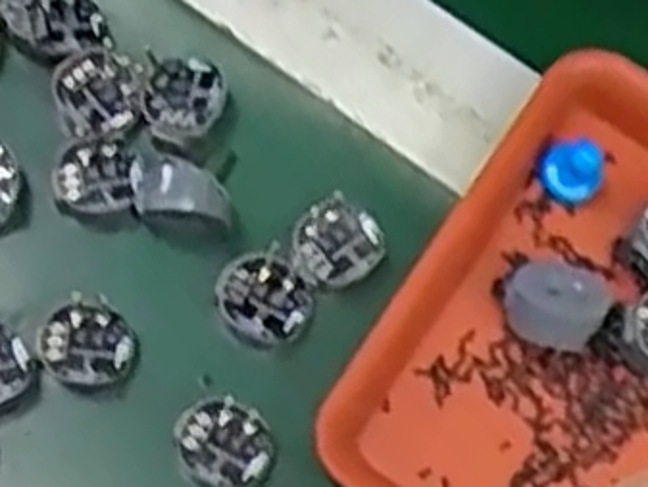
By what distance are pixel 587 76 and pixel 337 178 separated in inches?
3.23

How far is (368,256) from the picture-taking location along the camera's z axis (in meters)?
0.42

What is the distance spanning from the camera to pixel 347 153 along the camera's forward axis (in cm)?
43.0

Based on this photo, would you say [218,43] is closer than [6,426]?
No

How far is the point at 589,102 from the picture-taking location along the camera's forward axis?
1.423 ft

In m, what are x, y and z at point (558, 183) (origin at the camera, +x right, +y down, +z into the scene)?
(0.072, -0.018, 0.434)

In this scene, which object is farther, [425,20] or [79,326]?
[425,20]

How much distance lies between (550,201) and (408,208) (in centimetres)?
4.7

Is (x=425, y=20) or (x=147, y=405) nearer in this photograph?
(x=147, y=405)

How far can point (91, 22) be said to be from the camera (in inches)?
17.33

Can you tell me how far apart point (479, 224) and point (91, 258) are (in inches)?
4.71

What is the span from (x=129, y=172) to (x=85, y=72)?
35 mm

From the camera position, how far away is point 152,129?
433 millimetres

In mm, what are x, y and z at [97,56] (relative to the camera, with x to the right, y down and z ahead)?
(-72, -59, 435)

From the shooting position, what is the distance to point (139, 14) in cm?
45.0

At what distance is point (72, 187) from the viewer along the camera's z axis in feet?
1.39

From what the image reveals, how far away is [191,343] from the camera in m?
0.41

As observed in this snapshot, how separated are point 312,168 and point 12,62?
103 millimetres

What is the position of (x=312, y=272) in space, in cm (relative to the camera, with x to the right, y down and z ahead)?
(-0.4, 0.9, 42.0)

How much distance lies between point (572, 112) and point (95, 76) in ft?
0.49

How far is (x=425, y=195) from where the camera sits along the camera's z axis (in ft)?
1.39
